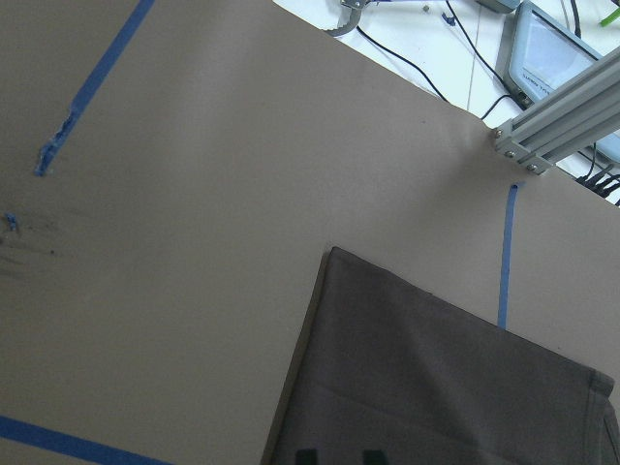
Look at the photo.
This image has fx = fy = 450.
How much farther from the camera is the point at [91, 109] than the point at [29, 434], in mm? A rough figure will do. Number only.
75
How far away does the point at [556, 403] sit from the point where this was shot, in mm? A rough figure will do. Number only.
412
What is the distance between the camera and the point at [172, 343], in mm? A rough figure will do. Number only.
297
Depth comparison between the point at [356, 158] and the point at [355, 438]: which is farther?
point at [356, 158]
